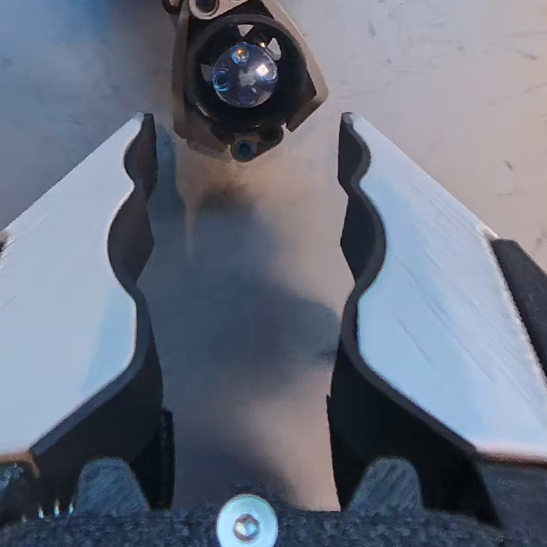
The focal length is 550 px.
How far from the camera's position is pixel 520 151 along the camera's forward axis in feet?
0.594

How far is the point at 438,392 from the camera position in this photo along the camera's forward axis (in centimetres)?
7.3

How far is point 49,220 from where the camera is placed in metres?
0.095

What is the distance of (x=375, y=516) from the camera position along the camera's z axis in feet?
0.190

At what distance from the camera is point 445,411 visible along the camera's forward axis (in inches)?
2.80

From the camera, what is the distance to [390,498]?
6.3 centimetres
